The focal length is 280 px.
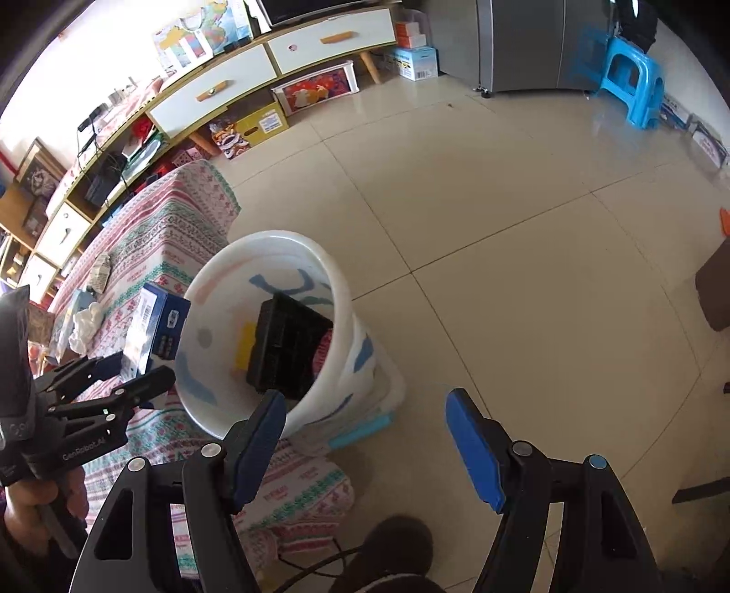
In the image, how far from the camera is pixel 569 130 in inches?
24.61

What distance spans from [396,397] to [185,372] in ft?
0.83

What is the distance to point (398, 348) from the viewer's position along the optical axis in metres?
0.49

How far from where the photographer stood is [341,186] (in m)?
0.67

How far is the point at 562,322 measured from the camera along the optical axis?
0.45 m

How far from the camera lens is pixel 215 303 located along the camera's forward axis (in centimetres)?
26.7

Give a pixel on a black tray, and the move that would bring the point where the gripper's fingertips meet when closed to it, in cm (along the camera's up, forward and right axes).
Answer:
(288, 347), offset (0.7, 17.9, -9.0)

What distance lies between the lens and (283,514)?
230 mm

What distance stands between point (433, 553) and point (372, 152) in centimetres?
95.5

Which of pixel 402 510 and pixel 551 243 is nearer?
pixel 402 510

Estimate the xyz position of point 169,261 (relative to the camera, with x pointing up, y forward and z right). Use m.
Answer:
(0.072, 0.273, -0.238)

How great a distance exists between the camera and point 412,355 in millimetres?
486

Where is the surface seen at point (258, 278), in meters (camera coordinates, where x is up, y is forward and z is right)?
(0.047, 0.291, -0.119)

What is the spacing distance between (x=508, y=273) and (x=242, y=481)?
22.02 inches

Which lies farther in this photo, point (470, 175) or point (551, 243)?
point (470, 175)

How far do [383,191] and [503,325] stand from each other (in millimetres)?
418

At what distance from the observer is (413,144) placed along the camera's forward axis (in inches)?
26.98

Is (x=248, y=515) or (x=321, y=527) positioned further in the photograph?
(x=321, y=527)

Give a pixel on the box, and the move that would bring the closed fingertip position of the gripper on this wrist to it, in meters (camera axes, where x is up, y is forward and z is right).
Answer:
(158, 324), offset (0.034, 0.032, -0.151)
